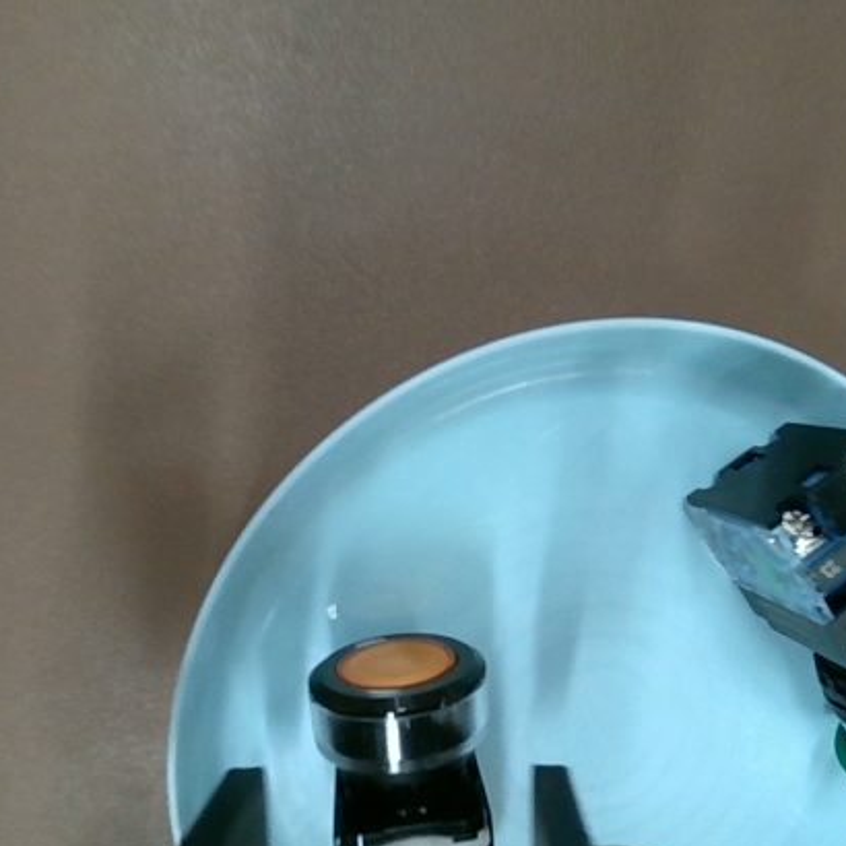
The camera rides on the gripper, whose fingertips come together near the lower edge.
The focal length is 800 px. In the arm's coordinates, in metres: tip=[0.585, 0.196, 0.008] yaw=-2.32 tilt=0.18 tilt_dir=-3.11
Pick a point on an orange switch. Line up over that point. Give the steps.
Orange switch: pixel (403, 712)
Going straight down, the gripper lands at: (399, 806)
Gap right in the image ≈ 0.000 m
Gap up in the image ≈ 0.029 m
Image right, in the arm's axes = (cos(yaw), sin(yaw)) = (cos(-2.32), sin(-2.32)) = (-0.681, -0.732)
Image up, in the arm's axes = (-sin(yaw), cos(yaw)) = (0.732, -0.681)
Move = gap right · image right + gap up · image up = 0.000 · (-0.681, -0.732) + 0.029 · (0.732, -0.681) = (0.021, -0.020) m
Goal = tip + move = (0.585, 0.196) + (0.021, -0.020) = (0.606, 0.176) m
Distance to move = √(0.021² + (-0.020)²) = 0.029 m
Lined up already (within 0.02 m)? 0.029 ≥ 0.02, so no
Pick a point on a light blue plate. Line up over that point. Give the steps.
Light blue plate: pixel (609, 681)
Going straight down, the gripper lands at: (399, 806)
Gap right in the image ≈ 0.049 m
Gap up in the image ≈ 0.016 m
Image right, in the arm's axes = (cos(yaw), sin(yaw)) = (cos(-2.32), sin(-2.32)) = (-0.681, -0.732)
Image up, in the arm's axes = (-sin(yaw), cos(yaw)) = (0.732, -0.681)
Move = gap right · image right + gap up · image up = 0.049 · (-0.681, -0.732) + 0.016 · (0.732, -0.681) = (-0.022, -0.047) m
Goal = tip + move = (0.585, 0.196) + (-0.022, -0.047) = (0.563, 0.149) m
Distance to move = √((-0.022)² + (-0.047)²) = 0.052 m
Lined up already (within 0.02 m)? 0.052 ≥ 0.02, so no
